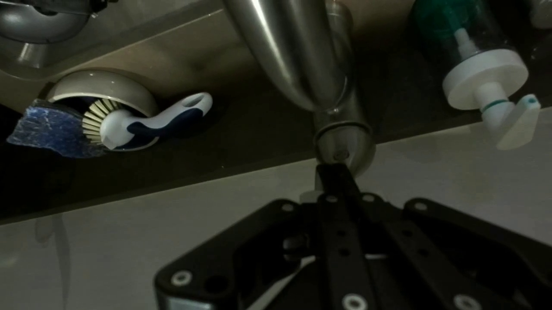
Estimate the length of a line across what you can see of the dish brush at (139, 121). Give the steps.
True size ~ 14.0 cm
Edges: (82, 125), (201, 118)
Apparent size = sqrt((201 - 82)**2 + (125 - 118)**2) = 119 px
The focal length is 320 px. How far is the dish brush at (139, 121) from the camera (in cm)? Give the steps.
Distance = focal length * true size / apparent size = 320 * 14.0 / 119 = 37.6 cm
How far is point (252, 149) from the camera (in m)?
0.41
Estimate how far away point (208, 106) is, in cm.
39.8
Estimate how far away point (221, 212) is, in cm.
40.5
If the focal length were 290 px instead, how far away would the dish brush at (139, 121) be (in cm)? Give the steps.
Distance = focal length * true size / apparent size = 290 * 14.0 / 119 = 34.1 cm
